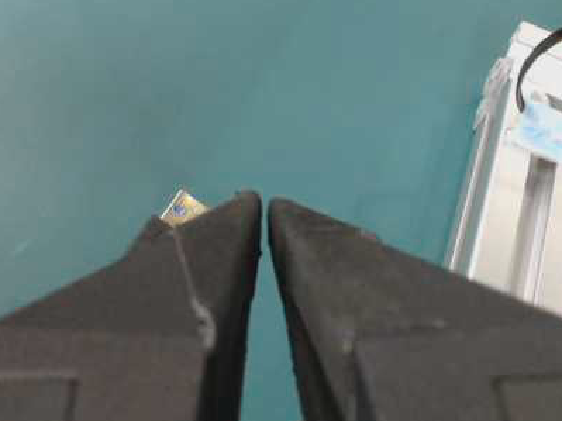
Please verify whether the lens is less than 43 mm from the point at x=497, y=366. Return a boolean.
false
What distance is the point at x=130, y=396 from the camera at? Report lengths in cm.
Roughly 7.1 cm from the viewpoint.
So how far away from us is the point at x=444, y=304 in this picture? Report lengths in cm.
The point at x=444, y=304 sits about 8.8 cm away.
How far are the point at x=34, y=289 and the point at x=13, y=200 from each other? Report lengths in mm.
Around 28 mm.
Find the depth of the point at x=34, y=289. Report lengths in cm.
The depth is 23.7 cm.
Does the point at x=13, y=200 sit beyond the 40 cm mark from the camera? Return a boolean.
false
